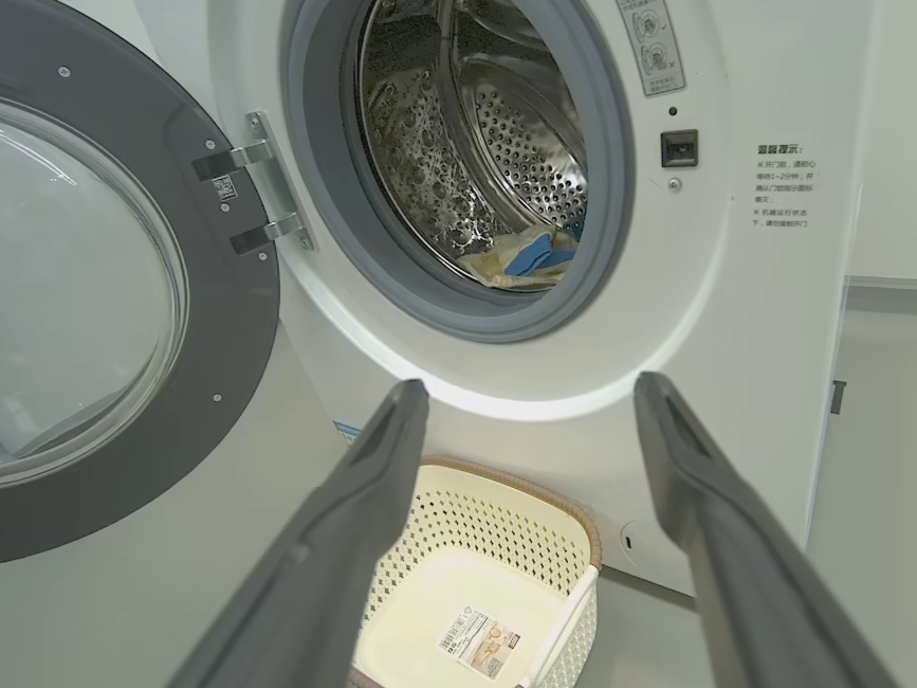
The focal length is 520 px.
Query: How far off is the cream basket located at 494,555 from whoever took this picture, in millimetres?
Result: It's 615 mm away.
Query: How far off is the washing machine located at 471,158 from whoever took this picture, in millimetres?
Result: It's 731 mm away.
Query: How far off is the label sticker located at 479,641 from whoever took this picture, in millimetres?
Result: It's 545 mm away.
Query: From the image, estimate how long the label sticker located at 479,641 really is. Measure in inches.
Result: My estimate is 2.9 in.
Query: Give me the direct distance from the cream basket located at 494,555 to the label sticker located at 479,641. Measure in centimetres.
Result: Somewhere around 9.4 cm.
